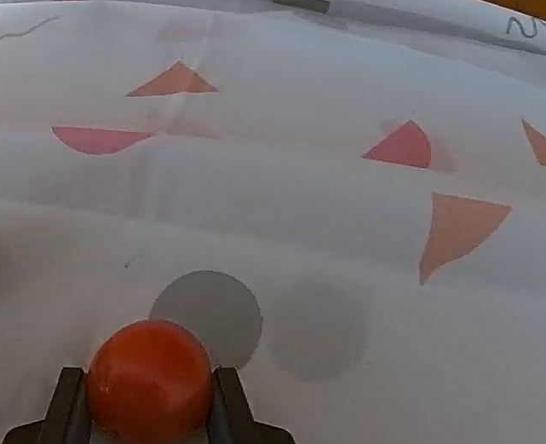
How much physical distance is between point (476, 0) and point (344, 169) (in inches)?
6.31

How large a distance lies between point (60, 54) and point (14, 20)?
45 mm

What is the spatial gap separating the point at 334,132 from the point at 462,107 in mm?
66

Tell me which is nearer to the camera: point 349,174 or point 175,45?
point 349,174

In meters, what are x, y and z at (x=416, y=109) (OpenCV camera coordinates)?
(0.059, -0.045, 0.205)

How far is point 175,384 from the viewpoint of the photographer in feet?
0.342

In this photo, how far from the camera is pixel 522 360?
0.140 m

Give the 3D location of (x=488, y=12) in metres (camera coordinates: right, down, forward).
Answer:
(0.116, -0.105, 0.239)

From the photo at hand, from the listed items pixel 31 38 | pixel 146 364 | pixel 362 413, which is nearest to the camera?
pixel 146 364

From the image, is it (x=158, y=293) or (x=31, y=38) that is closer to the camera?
(x=158, y=293)

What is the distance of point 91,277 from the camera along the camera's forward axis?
0.453 ft

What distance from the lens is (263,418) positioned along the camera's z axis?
12.1cm

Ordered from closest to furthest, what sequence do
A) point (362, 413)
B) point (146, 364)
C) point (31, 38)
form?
point (146, 364), point (362, 413), point (31, 38)

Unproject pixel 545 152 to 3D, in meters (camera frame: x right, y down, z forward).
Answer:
(0.119, -0.030, 0.203)

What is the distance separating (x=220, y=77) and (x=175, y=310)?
0.103m

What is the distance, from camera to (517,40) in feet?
0.792

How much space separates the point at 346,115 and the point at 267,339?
0.319 ft

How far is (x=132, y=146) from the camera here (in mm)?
144

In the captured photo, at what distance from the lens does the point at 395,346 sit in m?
0.138

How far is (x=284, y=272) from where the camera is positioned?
0.147 m

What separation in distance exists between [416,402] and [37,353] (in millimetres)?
100

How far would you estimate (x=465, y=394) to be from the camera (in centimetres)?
13.2

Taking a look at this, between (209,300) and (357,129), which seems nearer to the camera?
(209,300)
